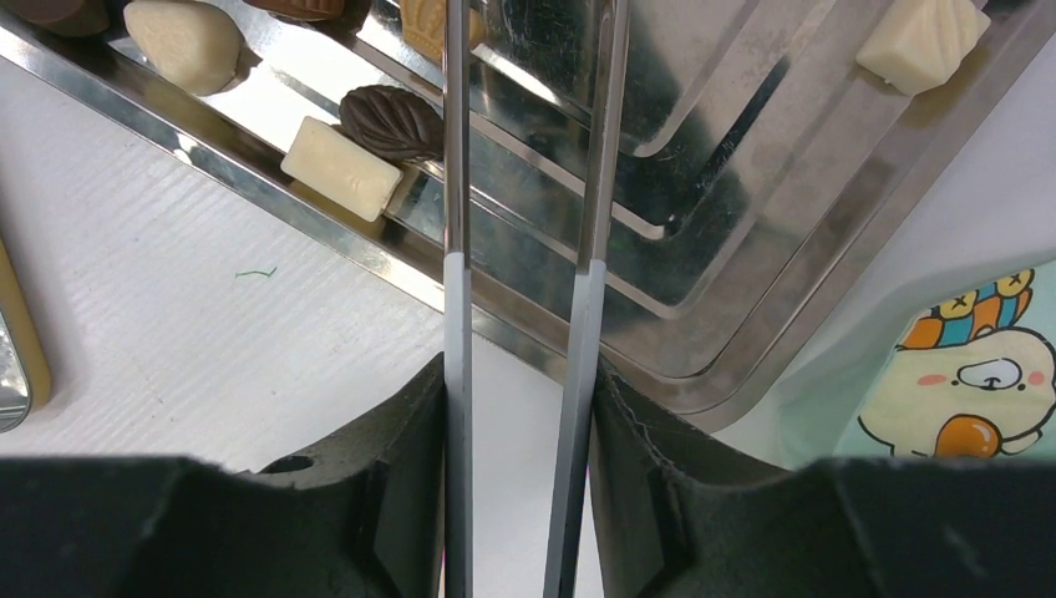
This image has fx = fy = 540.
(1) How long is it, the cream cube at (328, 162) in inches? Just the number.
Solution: 1.4
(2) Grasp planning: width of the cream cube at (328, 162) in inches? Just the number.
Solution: 0.8
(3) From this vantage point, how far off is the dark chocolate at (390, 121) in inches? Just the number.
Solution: 7.0
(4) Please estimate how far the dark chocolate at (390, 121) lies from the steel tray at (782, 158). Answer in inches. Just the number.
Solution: 5.5
